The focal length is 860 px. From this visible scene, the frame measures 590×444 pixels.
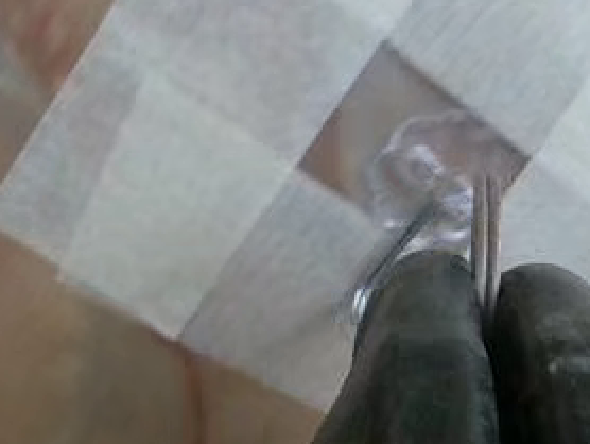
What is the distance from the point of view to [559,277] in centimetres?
9.0

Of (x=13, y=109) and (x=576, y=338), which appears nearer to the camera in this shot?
(x=576, y=338)

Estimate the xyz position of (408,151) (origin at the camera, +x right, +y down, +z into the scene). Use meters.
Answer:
(0.018, -0.011, 0.134)

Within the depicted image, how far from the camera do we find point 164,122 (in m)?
0.12

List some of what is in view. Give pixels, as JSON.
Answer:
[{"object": "keys", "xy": [482, 230]}]

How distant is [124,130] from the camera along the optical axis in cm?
12.2

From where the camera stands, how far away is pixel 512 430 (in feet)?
0.22

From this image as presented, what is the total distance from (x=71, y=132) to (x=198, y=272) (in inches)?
1.11

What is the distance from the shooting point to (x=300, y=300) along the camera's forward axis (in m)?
0.14

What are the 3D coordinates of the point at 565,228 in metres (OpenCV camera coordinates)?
(0.048, 0.001, 0.147)

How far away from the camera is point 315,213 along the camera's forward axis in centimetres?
13.4

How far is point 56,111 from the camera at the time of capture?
0.391 feet

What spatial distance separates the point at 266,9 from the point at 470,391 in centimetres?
7.1

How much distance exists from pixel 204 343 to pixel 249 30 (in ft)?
0.16

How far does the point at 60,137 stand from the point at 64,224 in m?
0.01

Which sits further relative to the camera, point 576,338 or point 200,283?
point 200,283

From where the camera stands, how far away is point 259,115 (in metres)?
0.13

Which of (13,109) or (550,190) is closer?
(13,109)
